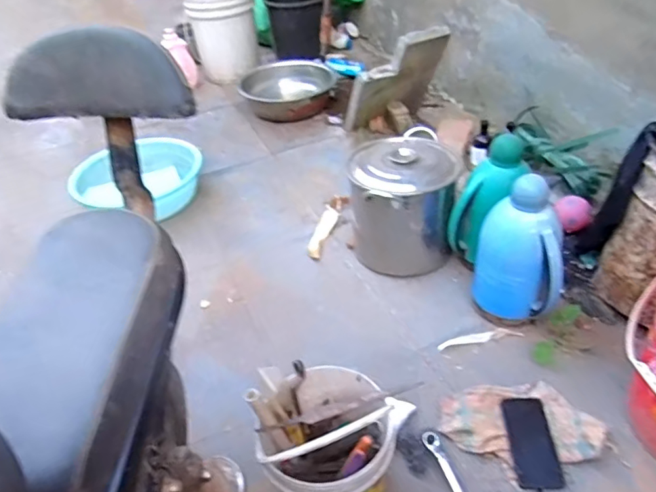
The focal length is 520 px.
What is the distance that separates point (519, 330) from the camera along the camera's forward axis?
1166 mm

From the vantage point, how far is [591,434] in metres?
0.923

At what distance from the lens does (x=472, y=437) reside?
3.064 feet

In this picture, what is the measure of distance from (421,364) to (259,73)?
5.442 ft

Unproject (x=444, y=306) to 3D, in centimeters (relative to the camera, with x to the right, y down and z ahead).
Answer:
(28.2, 14.7, 125.4)

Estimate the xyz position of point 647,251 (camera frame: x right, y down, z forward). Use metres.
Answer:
(0.669, 0.012, 1.082)

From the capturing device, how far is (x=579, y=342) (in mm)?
1130

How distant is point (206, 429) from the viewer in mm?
1069

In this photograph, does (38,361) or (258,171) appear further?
(258,171)

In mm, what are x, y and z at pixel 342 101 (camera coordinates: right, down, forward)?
(67, -652, 2333)

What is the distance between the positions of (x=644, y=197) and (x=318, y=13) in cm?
171.6

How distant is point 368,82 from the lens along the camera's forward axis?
1.861 meters

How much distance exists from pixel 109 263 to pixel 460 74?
213.3cm

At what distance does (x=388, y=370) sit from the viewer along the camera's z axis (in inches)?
43.12

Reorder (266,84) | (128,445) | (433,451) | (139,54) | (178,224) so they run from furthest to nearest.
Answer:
(266,84)
(178,224)
(433,451)
(139,54)
(128,445)

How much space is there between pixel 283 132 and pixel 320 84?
1.134 feet

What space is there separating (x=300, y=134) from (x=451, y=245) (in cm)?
100.7

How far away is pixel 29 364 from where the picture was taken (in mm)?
462

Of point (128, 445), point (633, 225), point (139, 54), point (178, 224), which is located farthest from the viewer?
point (178, 224)

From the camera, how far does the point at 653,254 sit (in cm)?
107.0

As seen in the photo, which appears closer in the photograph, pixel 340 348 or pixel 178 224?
pixel 340 348

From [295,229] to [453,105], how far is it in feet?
4.187

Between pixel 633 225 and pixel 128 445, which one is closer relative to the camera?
pixel 128 445
